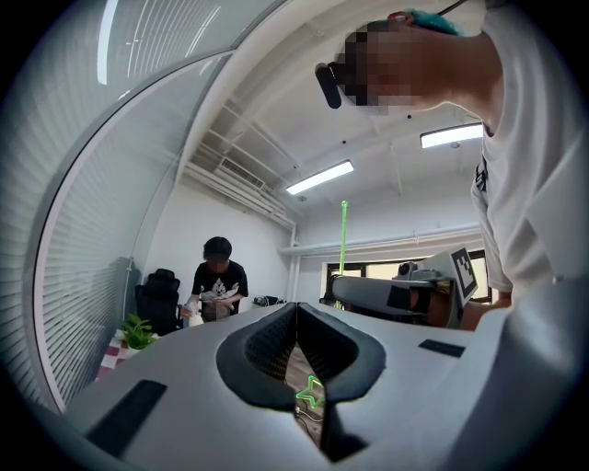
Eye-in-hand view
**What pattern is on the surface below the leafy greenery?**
It has a red and white checkered pattern.

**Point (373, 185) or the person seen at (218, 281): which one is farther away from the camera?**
point (373, 185)

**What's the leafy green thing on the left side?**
It looks like a small potted plant.

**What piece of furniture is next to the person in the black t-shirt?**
A black office chair is next to them.

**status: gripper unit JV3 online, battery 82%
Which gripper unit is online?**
JV3

